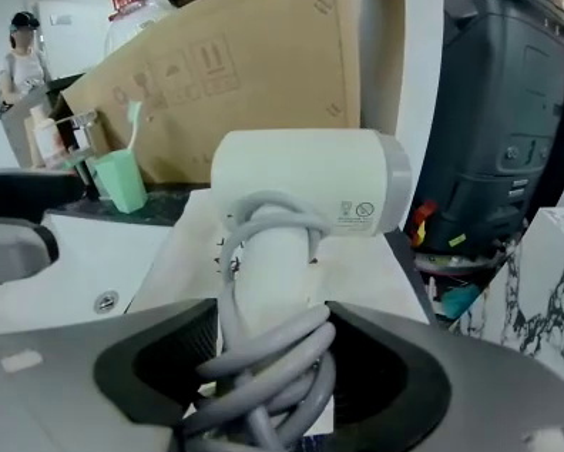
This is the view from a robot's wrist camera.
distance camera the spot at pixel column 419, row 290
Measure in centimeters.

Roughly 17.8 centimeters from the viewpoint.

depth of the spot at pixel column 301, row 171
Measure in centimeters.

Looks like 11.4 centimeters.

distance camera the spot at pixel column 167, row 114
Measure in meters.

It's roughly 0.271 meters from the lens.

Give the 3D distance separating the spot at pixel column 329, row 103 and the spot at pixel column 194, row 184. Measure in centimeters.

I get 26.8 centimeters.

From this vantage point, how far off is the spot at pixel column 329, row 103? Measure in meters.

Around 0.241 meters.

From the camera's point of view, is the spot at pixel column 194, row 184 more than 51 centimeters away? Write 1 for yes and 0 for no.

0

